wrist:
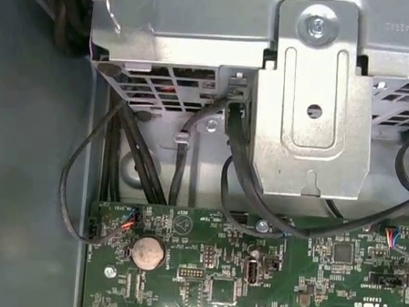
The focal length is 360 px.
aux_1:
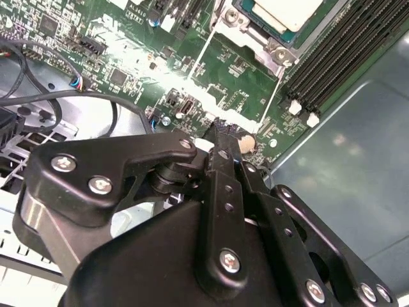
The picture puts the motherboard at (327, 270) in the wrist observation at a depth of 9 in.
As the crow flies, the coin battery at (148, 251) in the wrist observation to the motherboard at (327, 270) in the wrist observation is 4 in.
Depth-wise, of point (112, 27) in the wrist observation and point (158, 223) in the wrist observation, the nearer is point (112, 27) in the wrist observation.
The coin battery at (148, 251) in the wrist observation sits 9 in from the camera.
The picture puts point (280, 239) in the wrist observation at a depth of 9 in.
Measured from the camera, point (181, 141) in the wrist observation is 10 in away.
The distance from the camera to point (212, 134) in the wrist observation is 10 in.
